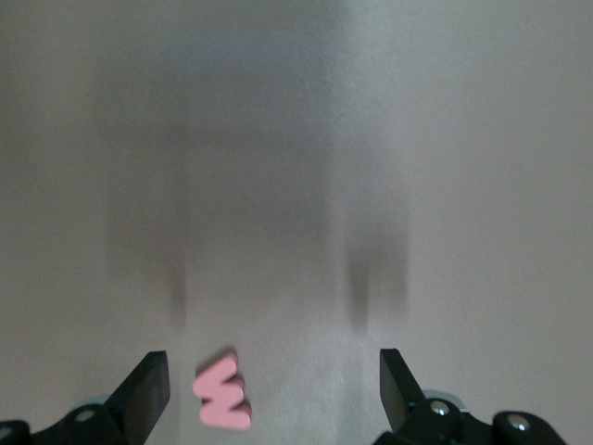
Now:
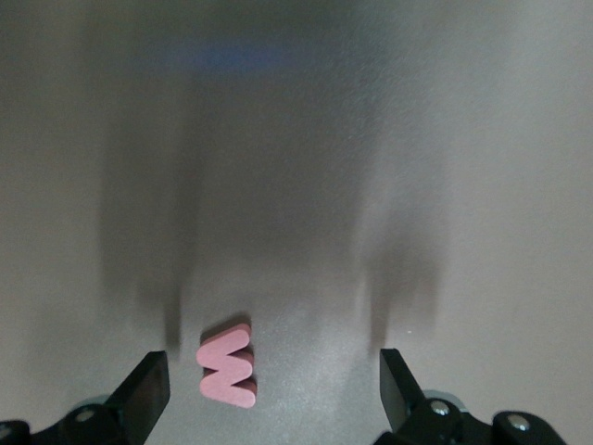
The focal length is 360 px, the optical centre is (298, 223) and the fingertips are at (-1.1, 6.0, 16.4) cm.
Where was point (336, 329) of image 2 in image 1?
[321, 333]
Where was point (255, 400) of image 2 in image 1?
[250, 421]
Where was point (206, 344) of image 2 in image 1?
[200, 377]
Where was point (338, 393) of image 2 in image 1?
[327, 401]
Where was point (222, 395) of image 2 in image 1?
[221, 422]
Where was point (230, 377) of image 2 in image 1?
[225, 405]
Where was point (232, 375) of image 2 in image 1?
[226, 403]
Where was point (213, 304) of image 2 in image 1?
[203, 339]
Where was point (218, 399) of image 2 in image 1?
[217, 426]
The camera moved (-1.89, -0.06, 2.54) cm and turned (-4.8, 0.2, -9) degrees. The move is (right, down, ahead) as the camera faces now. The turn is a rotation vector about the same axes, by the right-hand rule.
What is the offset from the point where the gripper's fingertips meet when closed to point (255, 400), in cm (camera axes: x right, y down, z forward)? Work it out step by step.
Match in image 1: (250, 421)
Lens distortion: small
Without the rotation = (250, 421) rotated by (4.8, -0.2, 9) degrees = (224, 374)
Disparity in x = 224 - 255 = -31 px
Pixels from centre = 224 - 298 = -74 px
Depth = (focal length × move right - pixels from centre × move ahead) / disparity = (360 × (-1.89) - (-74) × 2.54) / (-31) = (-680.4 - (-187.96)) / (-31) = -492.44 / (-31) = 15.9 cm
Right of the camera = (x - centre x) × depth / focal length = (255 - 298) × 15.9 / 360 = -1.9 cm
Down from the camera = (y - centre y) × depth / focal length = (400 - 223) × 15.9 / 360 = 7.8 cm
From the fingertips = (right, down, depth) - fingertips = (-1.9, 7.8, 15.9) - (-1.1, 6.0, 16.4) = (-0.8, 1.8, -0.5) cm
Between the fingers? maybe
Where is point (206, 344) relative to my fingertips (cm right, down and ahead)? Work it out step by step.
Match in image 1: (200, 377)
Lens distortion: small
Without the rotation = (200, 377) rotated by (4.8, -0.2, 9) degrees = (182, 326)
Disparity in x = 182 - 206 = -24 px
Pixels from centre = 182 - 298 = -116 px
Depth = (focal length × move right - pixels from centre × move ahead) / disparity = (360 × (-1.89) - (-116) × 2.54) / (-24) = (-680.4 - (-294.64)) / (-24) = -385.76 / (-24) = 16.1 cm
Right of the camera = (x - centre x) × depth / focal length = (206 - 298) × 16.1 / 360 = -4.1 cm
Down from the camera = (y - centre y) × depth / focal length = (344 - 223) × 16.1 / 360 = 5.4 cm
From the fingertips = (right, down, depth) - fingertips = (-4.1, 5.4, 16.1) - (-1.1, 6.0, 16.4) = (-3.0, -0.6, -0.3) cm
Between the fingers? maybe
